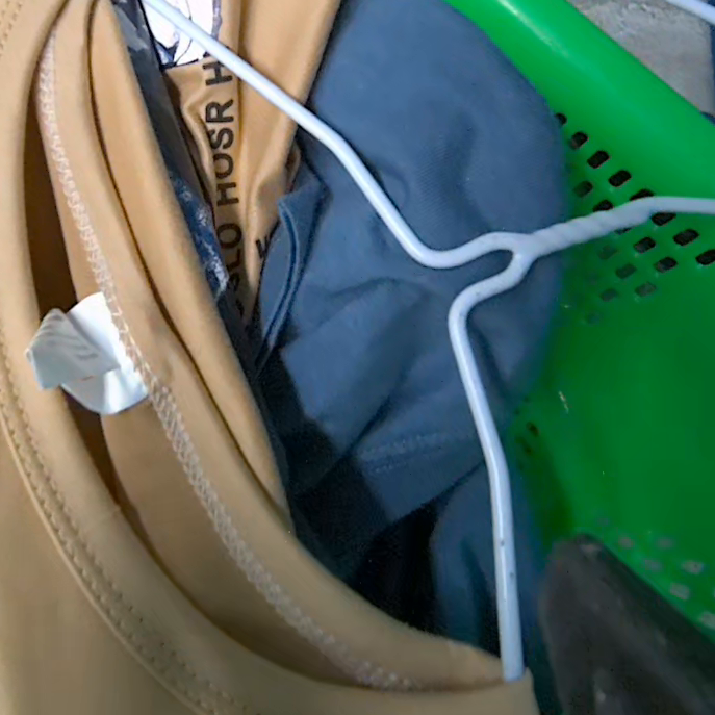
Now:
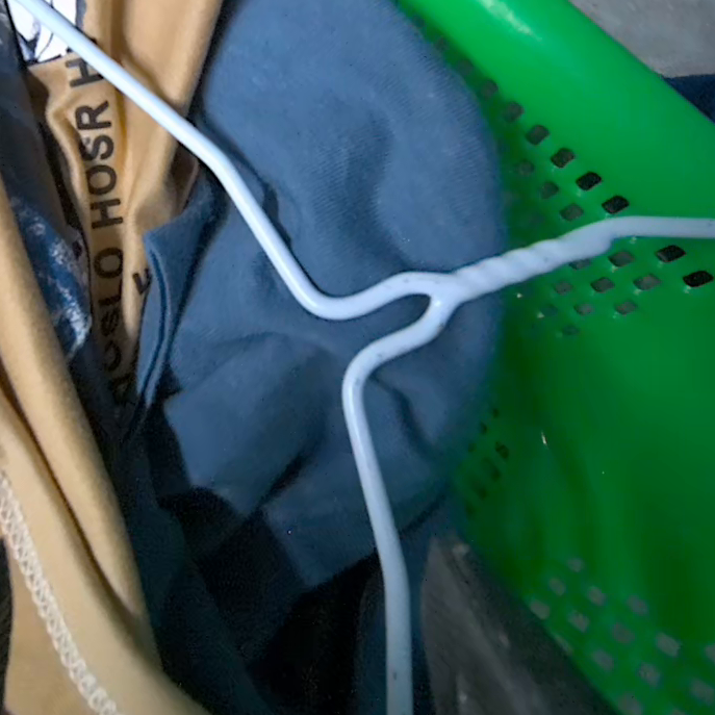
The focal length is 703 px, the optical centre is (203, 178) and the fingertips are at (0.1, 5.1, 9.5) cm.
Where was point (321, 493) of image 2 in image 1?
[406, 432]
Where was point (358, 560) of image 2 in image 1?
[430, 499]
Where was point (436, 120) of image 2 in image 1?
[513, 114]
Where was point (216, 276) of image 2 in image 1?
[335, 237]
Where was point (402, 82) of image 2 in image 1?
[485, 85]
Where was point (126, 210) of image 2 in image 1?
[244, 191]
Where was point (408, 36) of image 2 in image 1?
[488, 51]
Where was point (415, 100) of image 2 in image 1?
[496, 99]
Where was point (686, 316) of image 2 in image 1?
[696, 287]
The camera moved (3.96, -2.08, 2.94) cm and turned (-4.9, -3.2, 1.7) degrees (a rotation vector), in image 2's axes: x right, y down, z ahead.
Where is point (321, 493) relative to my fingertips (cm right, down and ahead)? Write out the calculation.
In image 1: (406, 432)
Lens distortion: small
Without the rotation = (406, 432) rotated by (4.9, 3.2, -1.7) degrees = (450, 363)
Parallax in y = 363 - 493 = -130 px
Pixels from centre = 363 - 178 = 185 px
Depth = (focal length * move down - pixels from centre * move ahead) / parallax = (703 * (-2.08) - 185 * 2.94) / (-130) = (-1462.24 - 543.9) / (-130) = -2006.14 / (-130) = 15.4 cm
Right of the camera ≈ 2.6 cm
Down from the camera ≈ 6.4 cm
Offset = (right, down, depth) - fingertips = (2.6, 6.4, 15.4) - (0.1, 5.1, 9.5) = (2.5, 1.3, 5.9) cm
Would the fingertips close on that exact spot? no
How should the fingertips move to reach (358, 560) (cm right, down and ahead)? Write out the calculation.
In image 1: (430, 499)
Lens distortion: small
Without the rotation = (430, 499) rotated by (4.9, 3.2, -1.7) degrees = (474, 427)
Parallax in y = 427 - 560 = -133 px
Pixels from centre = 427 - 178 = 249 px
Depth = (focal length * move down - pixels from centre * move ahead) / parallax = (703 * (-2.08) - 249 * 2.94) / (-133) = (-1462.24 - 732.06) / (-133) = -2194.3 / (-133) = 16.5 cm
Right of the camera ≈ 3.6 cm
Down from the camera ≈ 8.4 cm
Offset = (right, down, depth) - fingertips = (3.6, 8.4, 16.5) - (0.1, 5.1, 9.5) = (3.5, 3.3, 7.0) cm
Would the fingertips close on that exact spot? no
